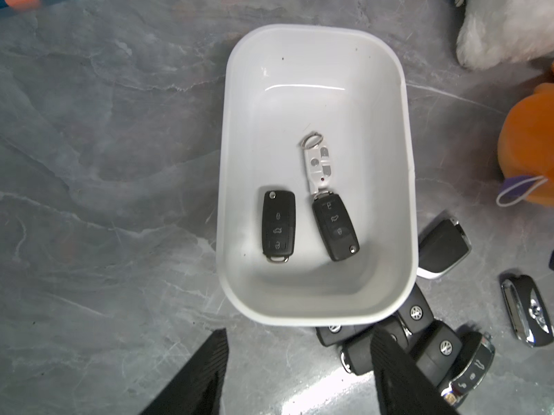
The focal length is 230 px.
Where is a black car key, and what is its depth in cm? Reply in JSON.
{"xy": [279, 221], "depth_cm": 23.3}
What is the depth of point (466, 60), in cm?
29.3
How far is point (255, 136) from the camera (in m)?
0.265
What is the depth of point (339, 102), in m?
0.277
